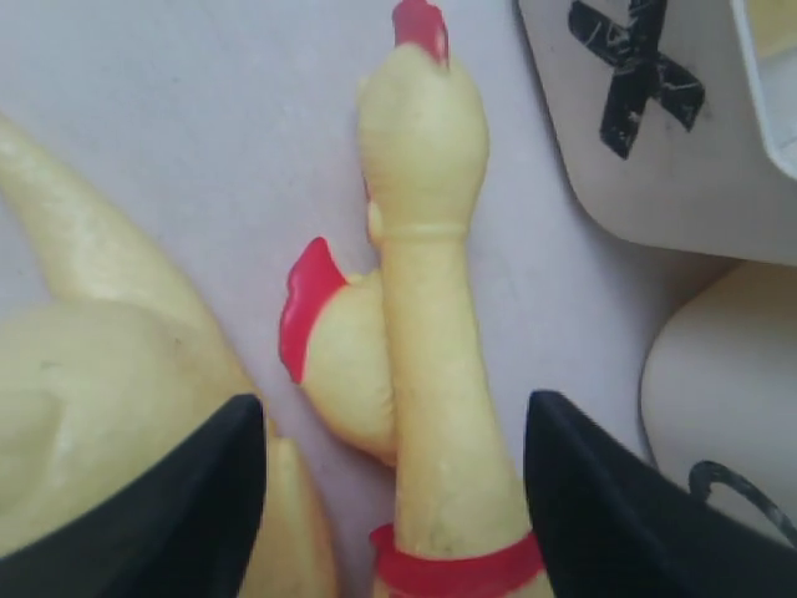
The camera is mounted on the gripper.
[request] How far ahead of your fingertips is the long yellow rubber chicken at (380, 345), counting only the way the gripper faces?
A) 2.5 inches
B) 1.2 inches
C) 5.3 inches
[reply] A
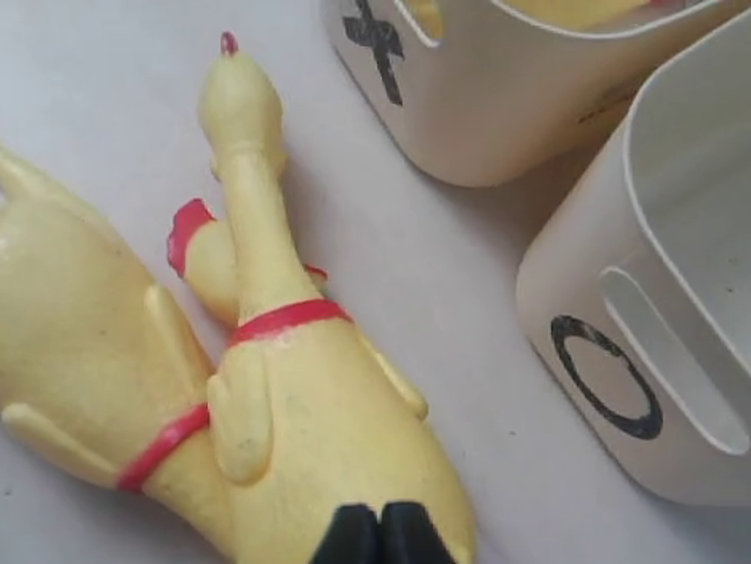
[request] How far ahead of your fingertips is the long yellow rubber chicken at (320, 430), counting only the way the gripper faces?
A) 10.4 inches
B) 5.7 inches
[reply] B
